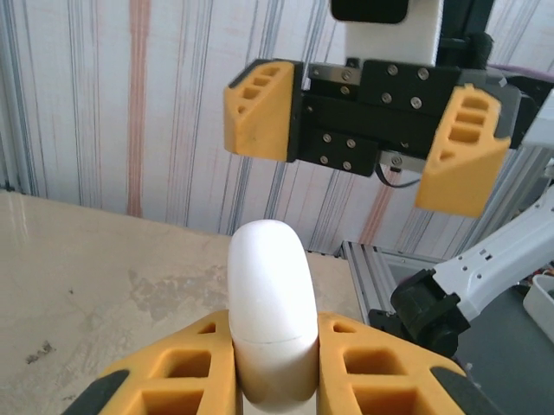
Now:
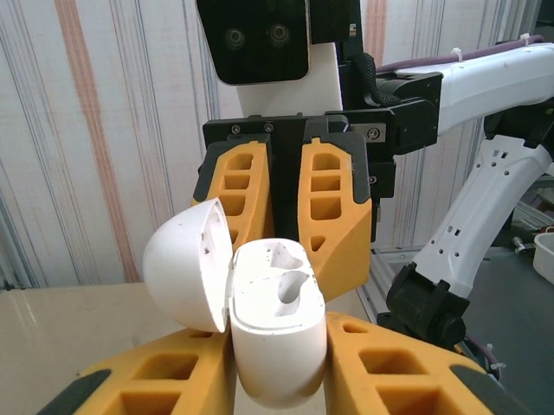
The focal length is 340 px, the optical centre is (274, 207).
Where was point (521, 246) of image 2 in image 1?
[517, 282]
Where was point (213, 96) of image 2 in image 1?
[268, 52]
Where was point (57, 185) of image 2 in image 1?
[83, 99]
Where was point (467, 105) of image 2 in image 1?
[551, 132]
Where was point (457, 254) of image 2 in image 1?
[479, 276]
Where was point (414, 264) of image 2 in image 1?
[433, 271]
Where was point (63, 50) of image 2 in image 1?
out of view
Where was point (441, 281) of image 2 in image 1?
[454, 294]
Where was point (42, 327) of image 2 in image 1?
[40, 237]
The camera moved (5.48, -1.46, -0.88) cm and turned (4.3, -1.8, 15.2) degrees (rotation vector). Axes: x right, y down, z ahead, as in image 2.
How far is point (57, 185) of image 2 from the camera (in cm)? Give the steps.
In image 1: (83, 99)
Lens distortion: small
Corrected for the turn = (83, 99) rotated by (-4.3, 1.8, -15.2) degrees = (82, 178)
Parallax in x = 82 - 57 = 25 px
Pixels from centre = 82 - 274 = -192 px
Depth = (focal length · move right - pixels from centre · move ahead) / parallax = (340 · 5.48 - (-192) · (-0.88)) / 25 = (1863.2 - 168.96) / 25 = 1694.24 / 25 = 67.8 cm
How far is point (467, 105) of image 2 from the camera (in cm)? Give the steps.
In image 1: (551, 132)
Lens distortion: small
Corrected for the turn = (551, 132) rotated by (-4.3, 1.8, -15.2) degrees = (536, 85)
Parallax in x = 536 - 467 = 69 px
Pixels from centre = 536 - 274 = 262 px
Depth = (focal length · move right - pixels from centre · move ahead) / parallax = (340 · 5.48 - 262 · (-0.88)) / 69 = (1863.2 - (-230.56)) / 69 = 2093.76 / 69 = 30.3 cm
